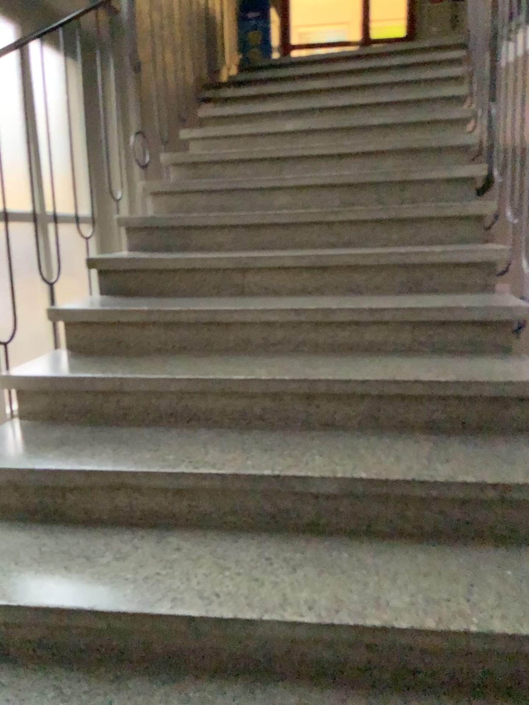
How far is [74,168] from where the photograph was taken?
10.8 ft

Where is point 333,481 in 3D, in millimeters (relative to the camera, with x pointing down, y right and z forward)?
(332, 169, 1390)

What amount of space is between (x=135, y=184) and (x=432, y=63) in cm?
222

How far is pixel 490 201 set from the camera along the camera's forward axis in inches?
90.7

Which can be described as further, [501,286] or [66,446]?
[501,286]

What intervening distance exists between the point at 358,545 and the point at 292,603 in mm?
257

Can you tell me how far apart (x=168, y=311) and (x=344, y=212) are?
0.99 m

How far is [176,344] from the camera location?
6.48ft

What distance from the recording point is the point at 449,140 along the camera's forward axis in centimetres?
298

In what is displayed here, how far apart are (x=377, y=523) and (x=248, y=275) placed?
46.4 inches

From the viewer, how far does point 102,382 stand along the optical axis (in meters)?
1.76

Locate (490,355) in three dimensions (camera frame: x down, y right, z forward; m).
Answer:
(0.03, 0.69, 1.75)

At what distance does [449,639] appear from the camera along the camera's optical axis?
1092 millimetres

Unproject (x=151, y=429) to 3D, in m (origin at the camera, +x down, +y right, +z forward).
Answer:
(0.25, -0.33, 1.70)

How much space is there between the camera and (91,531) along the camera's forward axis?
57.1 inches

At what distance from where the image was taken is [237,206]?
105 inches

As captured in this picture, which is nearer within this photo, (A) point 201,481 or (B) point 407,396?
(A) point 201,481

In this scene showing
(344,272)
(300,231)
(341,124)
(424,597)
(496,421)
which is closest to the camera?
(424,597)

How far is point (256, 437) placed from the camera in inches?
63.2

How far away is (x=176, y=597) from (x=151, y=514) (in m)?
0.34

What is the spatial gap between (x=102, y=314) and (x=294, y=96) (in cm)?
247

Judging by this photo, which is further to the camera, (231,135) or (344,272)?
(231,135)

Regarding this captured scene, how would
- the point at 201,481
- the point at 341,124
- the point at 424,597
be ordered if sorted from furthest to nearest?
the point at 341,124
the point at 201,481
the point at 424,597
